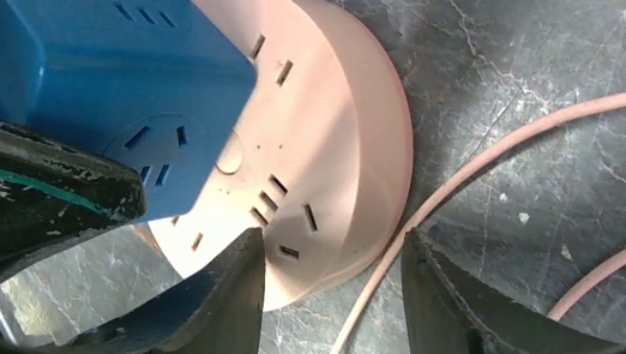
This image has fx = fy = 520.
Q1. Okay, the spot at (34, 316) versus the spot at (521, 240): which one's closer to the camera?
A1. the spot at (521, 240)

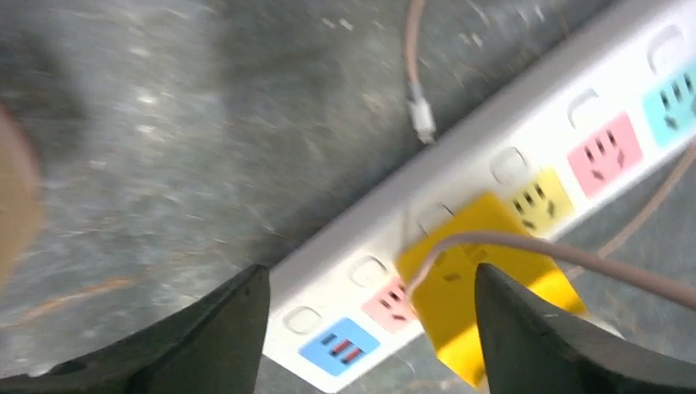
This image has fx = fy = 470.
Q2. Okay, the spot at (378, 122) versus the spot at (688, 249): which one's closer to the camera?
A2. the spot at (378, 122)

